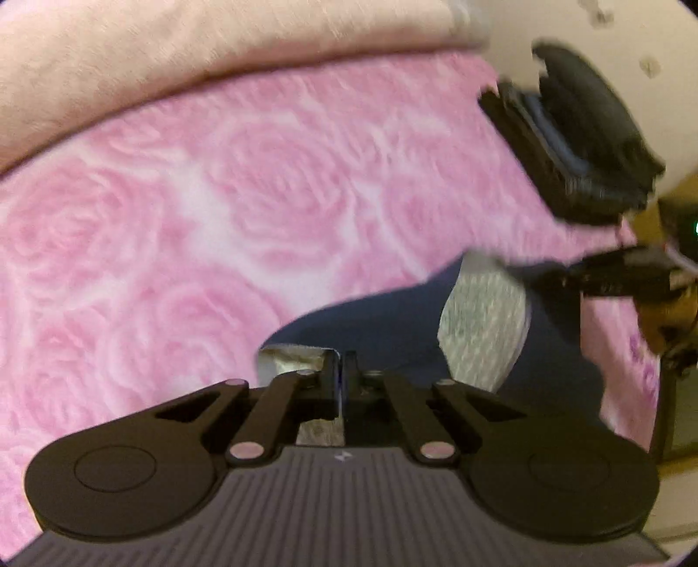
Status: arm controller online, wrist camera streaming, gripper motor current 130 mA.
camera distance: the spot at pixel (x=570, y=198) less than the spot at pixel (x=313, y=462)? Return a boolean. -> False
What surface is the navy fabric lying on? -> A pink rose-patterned bed cover
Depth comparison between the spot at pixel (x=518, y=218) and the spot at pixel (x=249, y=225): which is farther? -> The spot at pixel (x=518, y=218)
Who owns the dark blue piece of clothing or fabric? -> The photo doesn't show who owns it, so I can't tell.
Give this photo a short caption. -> Robot grippers handling dark fabric on a bed
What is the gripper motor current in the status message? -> 130 mA
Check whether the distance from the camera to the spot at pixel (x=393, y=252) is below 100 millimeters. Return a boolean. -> False
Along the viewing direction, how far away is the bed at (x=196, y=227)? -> 197 millimeters
